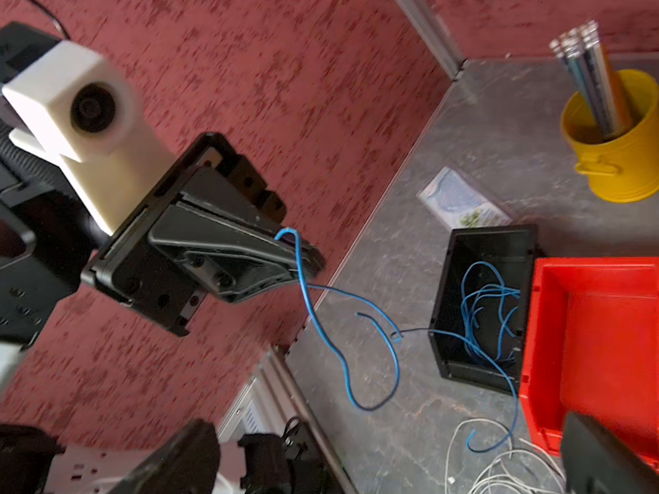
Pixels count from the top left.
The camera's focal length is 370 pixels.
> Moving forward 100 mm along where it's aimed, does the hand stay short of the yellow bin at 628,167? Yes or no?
Yes
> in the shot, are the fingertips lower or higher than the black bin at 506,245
Lower
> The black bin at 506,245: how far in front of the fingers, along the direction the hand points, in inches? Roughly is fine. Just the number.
15
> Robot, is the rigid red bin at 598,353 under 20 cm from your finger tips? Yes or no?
No
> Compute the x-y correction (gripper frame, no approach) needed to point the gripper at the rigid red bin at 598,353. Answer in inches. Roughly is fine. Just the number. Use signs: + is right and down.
(9, 8)
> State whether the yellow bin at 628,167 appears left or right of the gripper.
right
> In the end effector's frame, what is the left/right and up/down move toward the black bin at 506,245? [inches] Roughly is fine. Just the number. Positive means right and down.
(6, 6)
